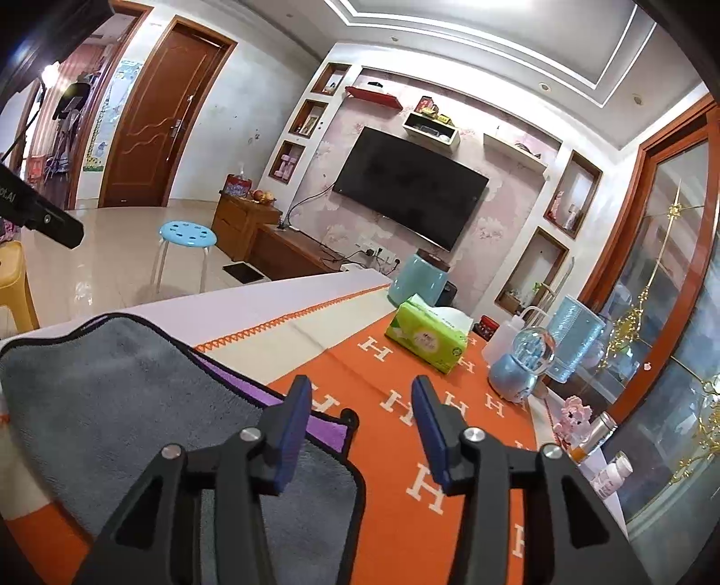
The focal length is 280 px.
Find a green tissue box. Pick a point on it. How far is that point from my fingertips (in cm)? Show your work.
Where the fingertips would meet: at (363, 385), depth ≈ 12.9 cm
Green tissue box: at (433, 332), depth ≈ 44.0 cm
Ahead = object depth - fingertip depth = 44.0 - 12.9 = 31.1 cm
Right of the fingertips ≈ 11.8 cm
Down from the fingertips ≈ 0.1 cm
Straight-line distance = sqrt(ahead^2 + right^2 + down^2) = sqrt(31.1^2 + 11.8^2 + 0.1^2) = 33.3 cm
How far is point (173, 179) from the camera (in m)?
2.361
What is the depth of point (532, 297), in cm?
171.4
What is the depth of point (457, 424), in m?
0.082
